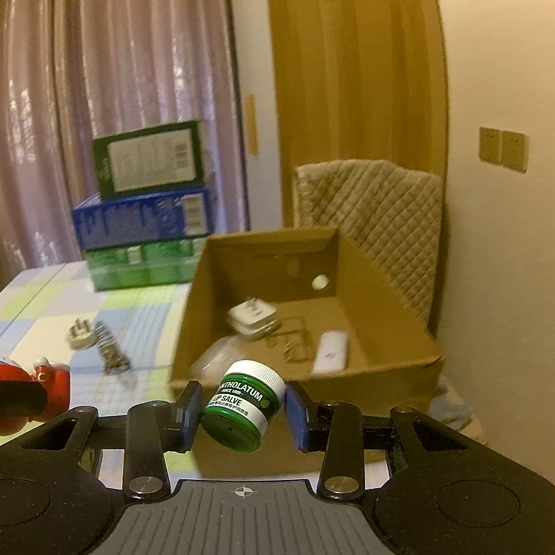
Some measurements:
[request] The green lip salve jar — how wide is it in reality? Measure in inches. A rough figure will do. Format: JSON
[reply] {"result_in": 1}
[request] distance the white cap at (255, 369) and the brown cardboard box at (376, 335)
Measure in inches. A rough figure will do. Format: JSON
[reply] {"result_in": 11}
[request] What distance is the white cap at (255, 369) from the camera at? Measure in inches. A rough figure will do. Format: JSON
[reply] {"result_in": 5}
